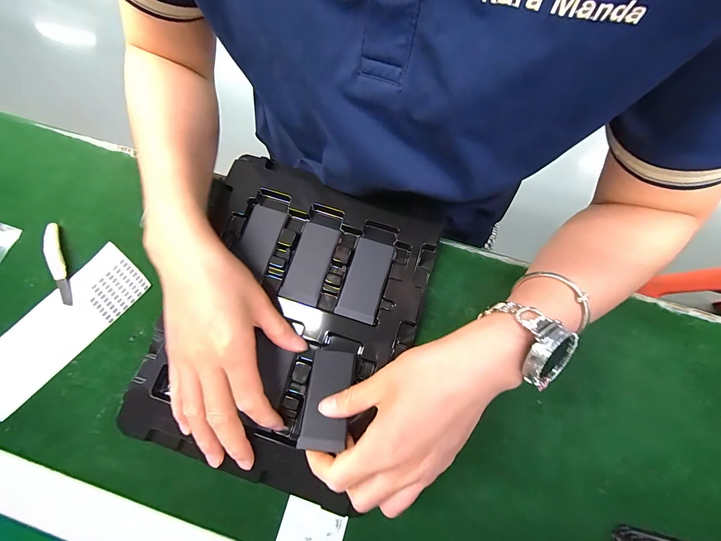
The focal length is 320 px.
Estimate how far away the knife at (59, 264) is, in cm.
30.9
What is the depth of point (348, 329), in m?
0.264
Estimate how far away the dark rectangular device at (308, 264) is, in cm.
30.2
